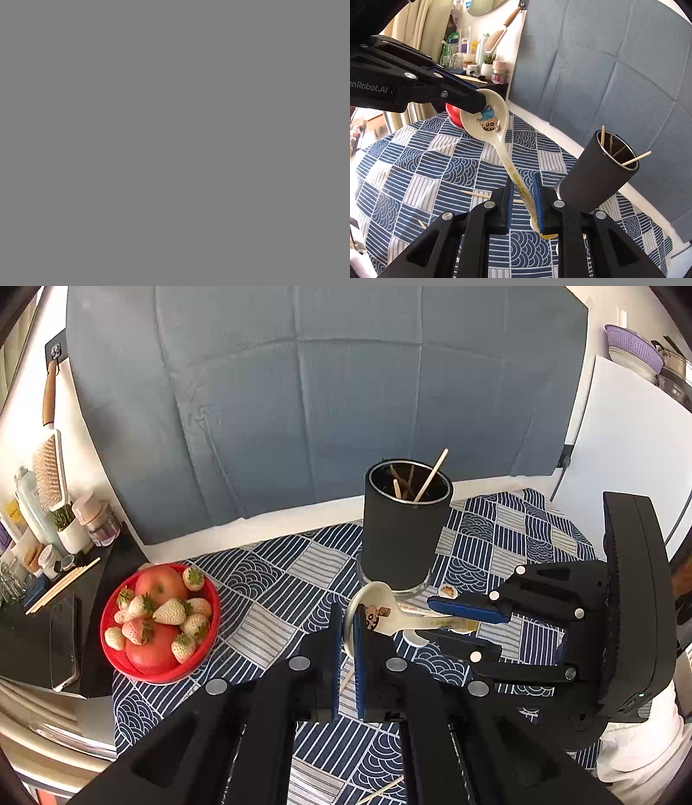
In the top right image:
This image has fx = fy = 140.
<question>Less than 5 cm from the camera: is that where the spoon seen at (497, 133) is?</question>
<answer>nope</answer>
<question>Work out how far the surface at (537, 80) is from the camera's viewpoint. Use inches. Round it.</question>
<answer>The surface at (537, 80) sits about 19 in away.</answer>
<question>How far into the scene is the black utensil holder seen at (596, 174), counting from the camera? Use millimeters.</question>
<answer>It's roughly 190 mm from the lens.</answer>
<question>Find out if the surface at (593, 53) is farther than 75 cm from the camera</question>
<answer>nope</answer>
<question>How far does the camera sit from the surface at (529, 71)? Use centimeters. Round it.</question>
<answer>It's about 50 cm away.</answer>
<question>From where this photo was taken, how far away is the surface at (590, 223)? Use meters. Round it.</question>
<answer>Depth: 0.06 m.</answer>
